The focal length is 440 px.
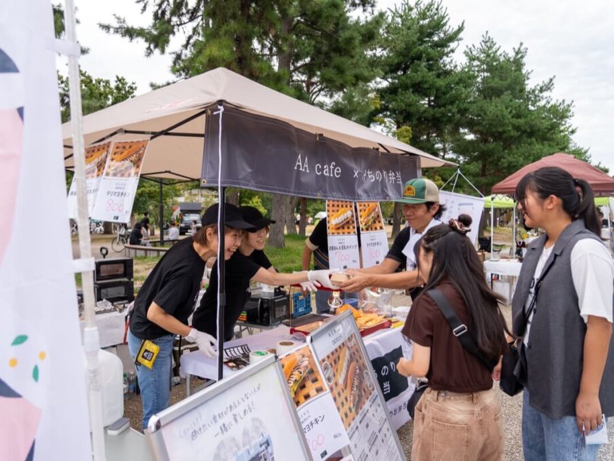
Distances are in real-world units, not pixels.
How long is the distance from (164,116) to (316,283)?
6.02 ft

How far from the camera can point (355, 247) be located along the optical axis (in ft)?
12.7

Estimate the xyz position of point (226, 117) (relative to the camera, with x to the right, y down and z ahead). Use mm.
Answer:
(-444, -621, 2397)

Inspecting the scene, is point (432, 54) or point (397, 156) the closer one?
point (397, 156)

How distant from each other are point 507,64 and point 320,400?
78.8 ft

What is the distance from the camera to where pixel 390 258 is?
152 inches

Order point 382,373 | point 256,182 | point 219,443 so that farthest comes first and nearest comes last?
point 382,373, point 256,182, point 219,443

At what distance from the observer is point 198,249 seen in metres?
2.73

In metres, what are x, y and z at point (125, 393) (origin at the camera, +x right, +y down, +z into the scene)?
(-1.82, 1.63, 4.34)

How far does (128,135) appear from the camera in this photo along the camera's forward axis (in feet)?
11.4

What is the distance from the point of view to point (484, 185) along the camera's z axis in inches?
881

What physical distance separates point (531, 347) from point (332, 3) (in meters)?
11.3

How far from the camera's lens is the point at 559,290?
6.13ft

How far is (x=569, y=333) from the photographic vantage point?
1848 mm

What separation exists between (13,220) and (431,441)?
178cm

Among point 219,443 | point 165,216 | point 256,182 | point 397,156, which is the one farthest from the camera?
point 165,216

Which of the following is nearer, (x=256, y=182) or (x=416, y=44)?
(x=256, y=182)

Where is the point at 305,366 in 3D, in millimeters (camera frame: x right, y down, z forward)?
(-6, 711, 2282)

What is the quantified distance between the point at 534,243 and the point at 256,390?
154 centimetres

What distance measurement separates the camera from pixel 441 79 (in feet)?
63.8

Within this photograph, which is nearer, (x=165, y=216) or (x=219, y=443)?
(x=219, y=443)

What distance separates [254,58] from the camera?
391 inches

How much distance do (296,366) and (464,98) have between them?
2023cm
